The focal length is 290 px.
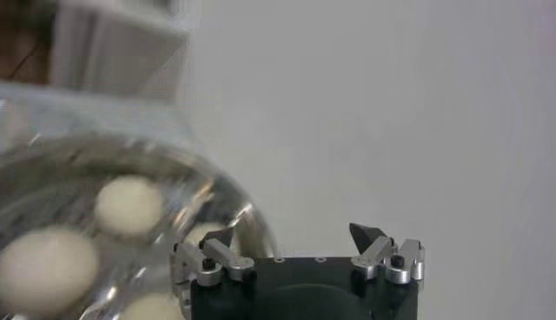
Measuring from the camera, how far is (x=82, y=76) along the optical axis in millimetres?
1376

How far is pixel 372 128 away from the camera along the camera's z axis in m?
0.462

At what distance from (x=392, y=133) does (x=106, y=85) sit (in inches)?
50.38

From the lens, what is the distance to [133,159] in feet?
1.213

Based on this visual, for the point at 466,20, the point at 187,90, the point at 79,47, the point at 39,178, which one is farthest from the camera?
the point at 79,47

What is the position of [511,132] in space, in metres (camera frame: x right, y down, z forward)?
(0.281, -0.040, 0.345)

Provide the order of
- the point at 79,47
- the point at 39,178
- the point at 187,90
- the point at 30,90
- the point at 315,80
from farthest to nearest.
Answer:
the point at 79,47
the point at 187,90
the point at 30,90
the point at 315,80
the point at 39,178

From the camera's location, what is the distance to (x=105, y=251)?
0.312m

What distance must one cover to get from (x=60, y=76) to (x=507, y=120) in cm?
163.1

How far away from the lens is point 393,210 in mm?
442

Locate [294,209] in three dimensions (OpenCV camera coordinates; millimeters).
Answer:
(28, 88, 576)

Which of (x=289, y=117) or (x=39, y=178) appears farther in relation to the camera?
(x=289, y=117)

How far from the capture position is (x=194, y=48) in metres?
0.785

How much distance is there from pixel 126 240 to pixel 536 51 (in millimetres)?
524

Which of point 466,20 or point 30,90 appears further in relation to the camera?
point 30,90

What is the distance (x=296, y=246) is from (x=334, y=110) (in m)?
0.274

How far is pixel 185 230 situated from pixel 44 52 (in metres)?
1.537

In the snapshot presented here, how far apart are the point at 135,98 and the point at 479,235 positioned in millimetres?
1104

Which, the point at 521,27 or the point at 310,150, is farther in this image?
the point at 310,150

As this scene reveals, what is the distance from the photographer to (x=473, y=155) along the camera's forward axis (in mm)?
371

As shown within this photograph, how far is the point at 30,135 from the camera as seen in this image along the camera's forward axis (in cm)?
51.5

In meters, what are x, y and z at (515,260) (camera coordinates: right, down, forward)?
(0.282, 0.114, 0.339)

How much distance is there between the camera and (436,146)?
1.314 ft
